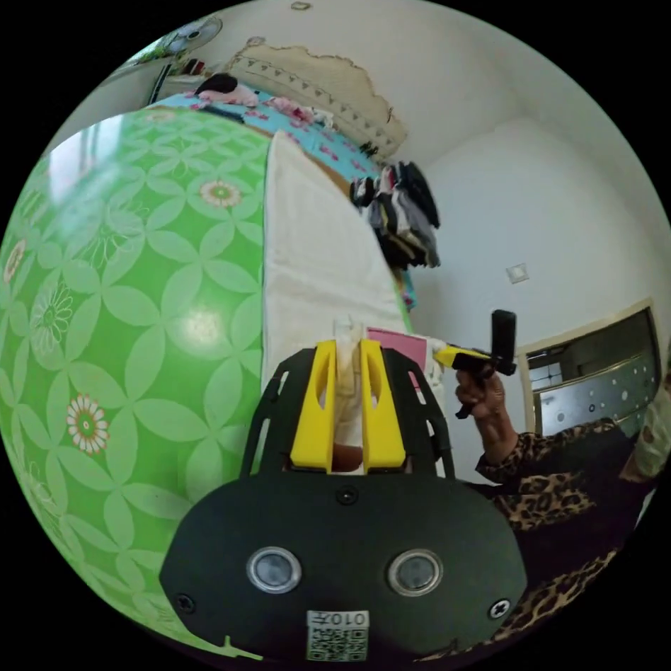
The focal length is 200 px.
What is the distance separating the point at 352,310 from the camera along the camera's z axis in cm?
29.3

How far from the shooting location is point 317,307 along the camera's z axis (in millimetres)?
250

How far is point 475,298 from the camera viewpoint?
1.431 meters

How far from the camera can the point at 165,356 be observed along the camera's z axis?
0.133m

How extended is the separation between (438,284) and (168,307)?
199.1cm

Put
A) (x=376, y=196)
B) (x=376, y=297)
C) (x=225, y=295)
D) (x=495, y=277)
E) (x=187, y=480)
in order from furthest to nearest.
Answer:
(x=495, y=277) > (x=376, y=196) > (x=376, y=297) > (x=225, y=295) > (x=187, y=480)

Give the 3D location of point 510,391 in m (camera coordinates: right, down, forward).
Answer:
(1.291, 0.401, 1.082)

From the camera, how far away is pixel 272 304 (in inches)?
8.31

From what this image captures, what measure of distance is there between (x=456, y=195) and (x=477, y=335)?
4.983 ft

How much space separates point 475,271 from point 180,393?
1984mm

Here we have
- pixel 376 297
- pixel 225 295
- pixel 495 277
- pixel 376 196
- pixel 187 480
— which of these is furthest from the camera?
pixel 495 277

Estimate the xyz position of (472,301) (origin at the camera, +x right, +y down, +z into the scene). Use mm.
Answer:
(1166, -302, 1447)

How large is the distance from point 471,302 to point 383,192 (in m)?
1.171

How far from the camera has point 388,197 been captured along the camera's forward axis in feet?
2.852

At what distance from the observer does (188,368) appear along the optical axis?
5.65 inches

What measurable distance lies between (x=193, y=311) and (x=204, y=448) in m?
0.123

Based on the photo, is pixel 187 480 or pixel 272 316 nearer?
pixel 187 480

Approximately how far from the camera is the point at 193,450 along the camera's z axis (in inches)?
4.88

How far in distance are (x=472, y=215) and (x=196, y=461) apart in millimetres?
2338

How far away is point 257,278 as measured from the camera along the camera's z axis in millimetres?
213

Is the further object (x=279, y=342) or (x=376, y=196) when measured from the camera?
(x=376, y=196)

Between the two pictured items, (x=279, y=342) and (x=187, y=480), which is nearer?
(x=187, y=480)

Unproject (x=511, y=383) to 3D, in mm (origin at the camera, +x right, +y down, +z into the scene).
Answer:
(1295, 344, 1089)
